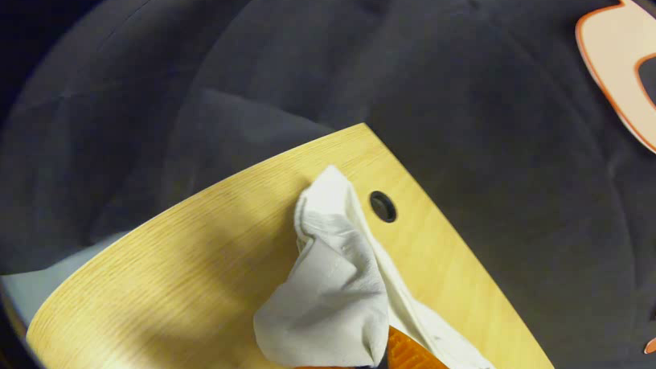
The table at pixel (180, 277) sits 17 centimetres from the camera.
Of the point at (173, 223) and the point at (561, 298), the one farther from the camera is the point at (561, 298).
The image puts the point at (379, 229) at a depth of 34 centimetres.
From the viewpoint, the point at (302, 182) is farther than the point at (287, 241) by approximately 7 centimetres.
